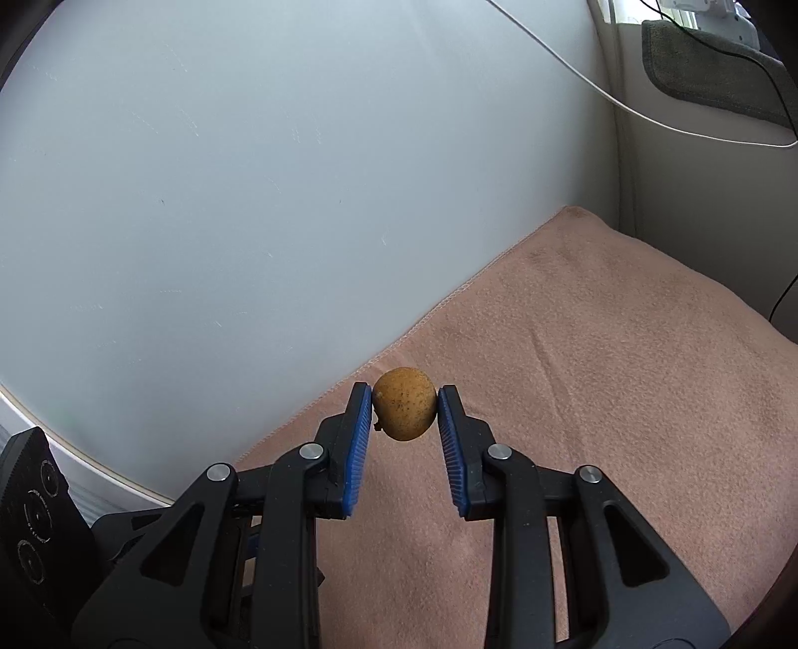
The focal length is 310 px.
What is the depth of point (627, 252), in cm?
19.8
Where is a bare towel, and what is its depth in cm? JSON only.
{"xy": [594, 350], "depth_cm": 16.5}
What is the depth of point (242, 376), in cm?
17.9
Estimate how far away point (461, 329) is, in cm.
21.7
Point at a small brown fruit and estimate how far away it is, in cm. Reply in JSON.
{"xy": [403, 395], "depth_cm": 11.4}
